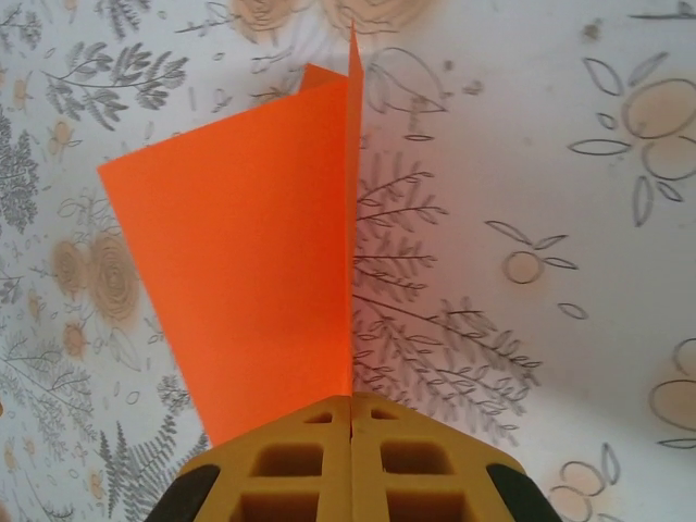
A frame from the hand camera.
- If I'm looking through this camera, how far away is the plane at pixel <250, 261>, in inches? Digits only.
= 4.5
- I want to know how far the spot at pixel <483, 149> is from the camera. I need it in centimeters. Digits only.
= 10.5
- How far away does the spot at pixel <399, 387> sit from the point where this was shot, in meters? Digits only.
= 0.125
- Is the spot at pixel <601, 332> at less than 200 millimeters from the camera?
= yes
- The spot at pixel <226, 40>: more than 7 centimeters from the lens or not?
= yes
